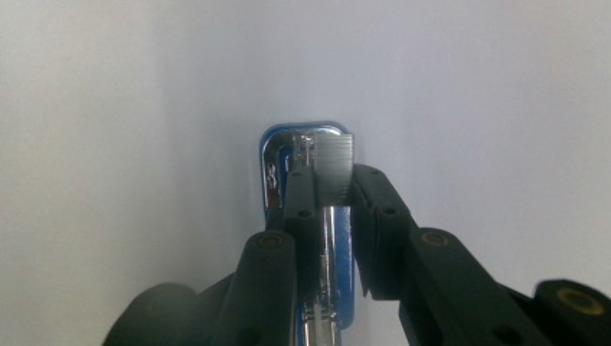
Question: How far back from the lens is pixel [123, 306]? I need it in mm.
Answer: 207 mm.

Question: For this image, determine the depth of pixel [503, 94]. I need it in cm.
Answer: 20.2 cm or so.

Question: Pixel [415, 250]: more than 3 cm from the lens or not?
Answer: Yes

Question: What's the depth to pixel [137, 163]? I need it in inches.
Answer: I'd say 7.8 in.

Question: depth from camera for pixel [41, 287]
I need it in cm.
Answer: That's 20.4 cm.

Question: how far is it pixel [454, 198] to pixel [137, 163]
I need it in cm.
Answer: The distance is about 20.8 cm.

